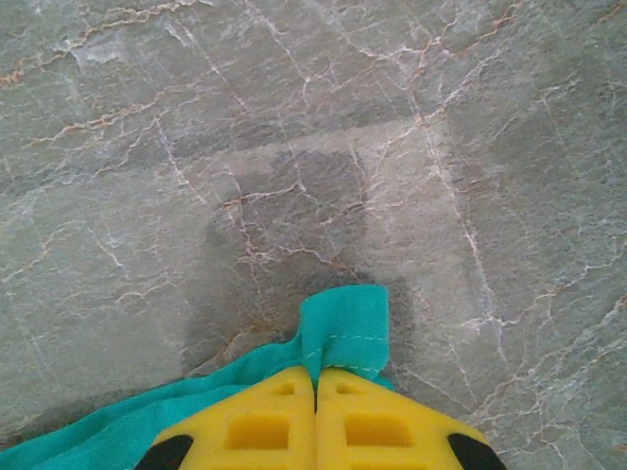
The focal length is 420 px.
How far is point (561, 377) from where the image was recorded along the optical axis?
100 millimetres

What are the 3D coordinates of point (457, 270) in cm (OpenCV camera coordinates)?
(3.4, 0.8, 9.7)

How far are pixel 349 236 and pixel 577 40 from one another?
0.225 feet

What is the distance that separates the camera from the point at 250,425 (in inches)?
2.84

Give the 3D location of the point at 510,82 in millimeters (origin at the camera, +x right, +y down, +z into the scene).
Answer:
(45, -35, 93)

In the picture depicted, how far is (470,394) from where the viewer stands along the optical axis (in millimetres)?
100

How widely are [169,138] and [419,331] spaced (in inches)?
2.85

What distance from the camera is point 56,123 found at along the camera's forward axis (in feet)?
0.297

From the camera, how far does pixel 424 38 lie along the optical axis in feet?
0.301

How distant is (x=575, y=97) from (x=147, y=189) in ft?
0.328

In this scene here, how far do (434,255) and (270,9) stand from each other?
2.61 inches

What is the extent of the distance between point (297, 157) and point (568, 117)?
6.3cm

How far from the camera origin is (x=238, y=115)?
3.62 inches

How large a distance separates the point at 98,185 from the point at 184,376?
0.048 metres

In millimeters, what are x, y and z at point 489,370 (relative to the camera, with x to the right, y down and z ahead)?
(42, 33, 99)

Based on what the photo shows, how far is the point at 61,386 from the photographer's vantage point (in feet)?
0.315

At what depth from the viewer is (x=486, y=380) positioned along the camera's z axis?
3.92 inches

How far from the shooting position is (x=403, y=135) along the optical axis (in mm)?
94
